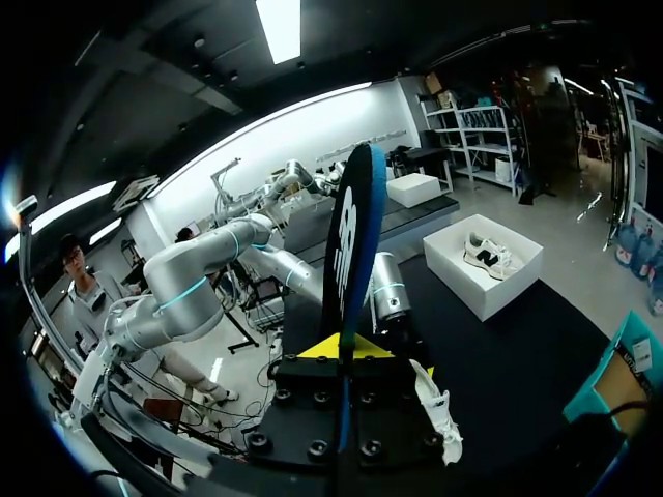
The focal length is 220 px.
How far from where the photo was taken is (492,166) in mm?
3314

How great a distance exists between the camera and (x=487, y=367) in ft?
1.436

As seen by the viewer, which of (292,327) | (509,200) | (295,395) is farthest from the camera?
(509,200)

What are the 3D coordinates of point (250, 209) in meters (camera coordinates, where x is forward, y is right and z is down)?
(1.685, -0.821, -0.382)

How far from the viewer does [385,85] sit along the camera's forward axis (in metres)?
3.742

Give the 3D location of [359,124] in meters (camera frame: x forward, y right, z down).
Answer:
(4.052, 0.270, -2.775)

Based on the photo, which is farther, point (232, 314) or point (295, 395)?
point (232, 314)

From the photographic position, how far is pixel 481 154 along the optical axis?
3.416 meters

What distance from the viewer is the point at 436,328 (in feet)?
2.036

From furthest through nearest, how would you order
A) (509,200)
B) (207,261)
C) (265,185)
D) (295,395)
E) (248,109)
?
1. (248,109)
2. (509,200)
3. (265,185)
4. (207,261)
5. (295,395)

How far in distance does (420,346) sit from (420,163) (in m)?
3.354

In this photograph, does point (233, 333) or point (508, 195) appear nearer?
point (233, 333)

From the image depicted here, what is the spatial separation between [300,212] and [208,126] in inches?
138.07

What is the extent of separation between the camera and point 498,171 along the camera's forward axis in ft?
8.790

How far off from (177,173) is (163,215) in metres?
1.181

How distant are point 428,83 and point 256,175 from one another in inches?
167.71

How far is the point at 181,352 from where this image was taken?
7.105ft

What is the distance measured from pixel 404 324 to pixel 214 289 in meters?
1.718

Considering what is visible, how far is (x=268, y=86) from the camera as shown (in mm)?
3308

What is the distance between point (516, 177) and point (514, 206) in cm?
53.0

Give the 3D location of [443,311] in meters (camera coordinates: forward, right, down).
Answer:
(0.664, 0.324, 0.189)

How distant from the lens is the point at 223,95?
2.368 m
